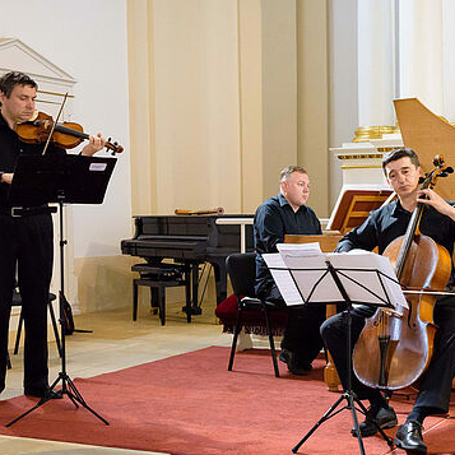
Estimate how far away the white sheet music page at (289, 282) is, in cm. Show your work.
Edge pixels: (293, 242), (293, 306)
Actual span ≈ 24.5 cm
Span in pixels = 306 − 242 = 64 px
Focal length ≈ 830 px
Distance from the camera = focal length × actual span ÷ span in pixels = 830 × 24.5 ÷ 64 = 317.7 cm
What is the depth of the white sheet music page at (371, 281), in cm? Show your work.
Edge pixels: (331, 255), (407, 309)
Actual span ≈ 35.0 cm
Span in pixels = √((407 − 331)² + (309 − 255)²) = 93 px
Distance from the camera = focal length × actual span ÷ span in pixels = 830 × 35.0 ÷ 93 = 312.4 cm
